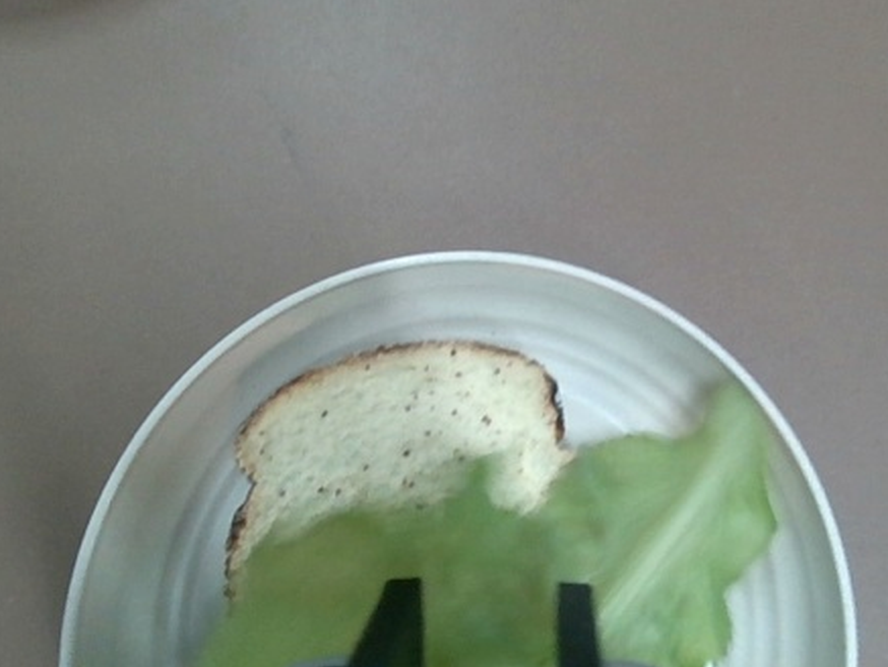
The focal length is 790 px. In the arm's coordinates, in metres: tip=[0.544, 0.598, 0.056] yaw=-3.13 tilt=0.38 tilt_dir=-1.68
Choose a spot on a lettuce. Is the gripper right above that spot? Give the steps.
Lettuce: pixel (651, 519)
Going straight down, the gripper lands at: (493, 631)
Error right in the image ≈ 0.035 m
Error up in the image ≈ 0.023 m
Image right, in the arm's axes = (cos(yaw), sin(yaw)) = (cos(-3.13), sin(-3.13)) = (-1.000, -0.012)
Image up, in the arm's axes = (-sin(yaw), cos(yaw)) = (0.012, -1.000)
Move = error right × image right + error up × image up = 0.035 × (-1.000, -0.012) + 0.023 × (0.012, -1.000) = (-0.035, -0.023) m
New position = tip + move = (0.544, 0.598) + (-0.035, -0.023) = (0.509, 0.575) m
Length of the move = √((-0.035)² + (-0.023)²) = 0.042 m
Lined up (within 0.02 m)? 0.042 ≥ 0.02, so no
